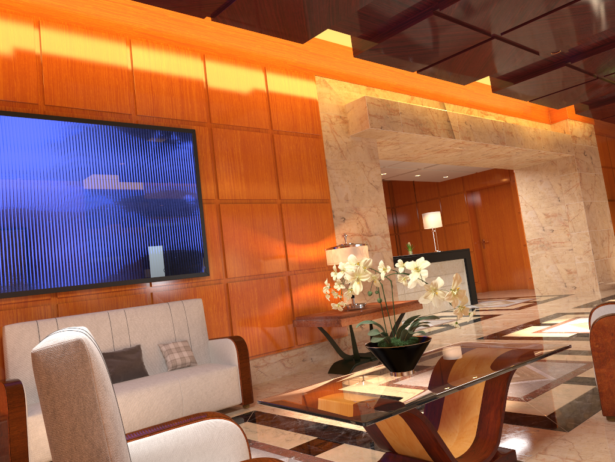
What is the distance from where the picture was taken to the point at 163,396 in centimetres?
391

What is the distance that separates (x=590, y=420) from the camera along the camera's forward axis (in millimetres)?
3085

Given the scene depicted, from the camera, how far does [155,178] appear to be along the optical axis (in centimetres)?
492

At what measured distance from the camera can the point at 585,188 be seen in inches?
426

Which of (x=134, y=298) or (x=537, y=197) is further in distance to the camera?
(x=537, y=197)

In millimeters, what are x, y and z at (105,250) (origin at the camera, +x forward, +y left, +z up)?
(4509, 1712, -346)

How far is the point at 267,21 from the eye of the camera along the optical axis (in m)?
4.72

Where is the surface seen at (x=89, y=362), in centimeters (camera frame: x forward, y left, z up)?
(124, 51, -35)

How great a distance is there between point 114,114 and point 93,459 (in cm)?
412

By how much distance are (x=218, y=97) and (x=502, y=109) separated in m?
6.20

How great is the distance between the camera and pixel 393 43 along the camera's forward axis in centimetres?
553

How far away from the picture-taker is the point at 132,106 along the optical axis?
4974mm

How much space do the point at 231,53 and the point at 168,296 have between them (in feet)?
8.96

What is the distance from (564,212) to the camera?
1089 centimetres

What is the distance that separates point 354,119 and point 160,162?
2.82 m

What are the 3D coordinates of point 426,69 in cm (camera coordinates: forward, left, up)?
(640, -143, 168)

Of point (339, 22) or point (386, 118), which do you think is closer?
point (339, 22)

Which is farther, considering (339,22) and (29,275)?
(339,22)

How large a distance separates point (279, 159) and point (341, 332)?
6.99ft

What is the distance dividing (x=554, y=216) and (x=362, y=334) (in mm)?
6539

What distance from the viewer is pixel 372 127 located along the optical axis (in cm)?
670

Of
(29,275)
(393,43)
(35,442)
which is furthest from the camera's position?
(393,43)

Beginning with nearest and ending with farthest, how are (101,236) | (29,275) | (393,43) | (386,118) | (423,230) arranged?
(29,275) < (101,236) < (393,43) < (386,118) < (423,230)
